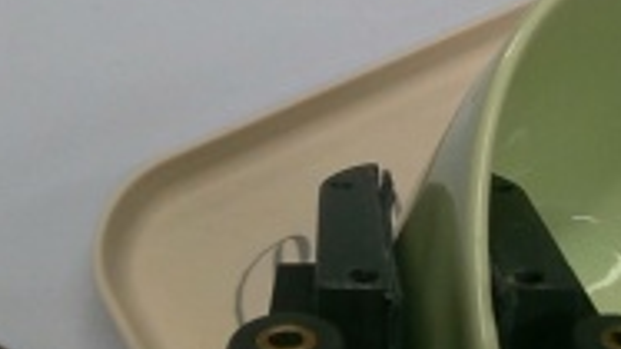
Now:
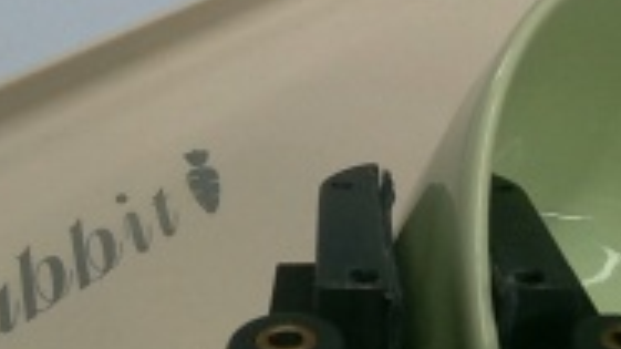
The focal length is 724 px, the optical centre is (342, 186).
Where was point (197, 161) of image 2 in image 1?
hidden
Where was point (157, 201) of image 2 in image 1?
hidden
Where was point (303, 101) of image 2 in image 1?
hidden
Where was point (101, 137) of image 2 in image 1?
[403, 129]
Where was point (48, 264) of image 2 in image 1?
hidden
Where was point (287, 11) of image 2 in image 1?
hidden
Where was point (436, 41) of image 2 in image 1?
out of view
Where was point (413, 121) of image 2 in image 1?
out of view
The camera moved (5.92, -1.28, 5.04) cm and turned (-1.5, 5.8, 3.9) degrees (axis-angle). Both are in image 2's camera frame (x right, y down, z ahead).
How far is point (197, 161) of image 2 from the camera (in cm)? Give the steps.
In image 1: hidden, so can't triangulate
Estimated depth ≈ 19.6 cm
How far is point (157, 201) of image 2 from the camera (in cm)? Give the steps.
In image 1: hidden, so can't triangulate
Estimated depth ≈ 18.7 cm
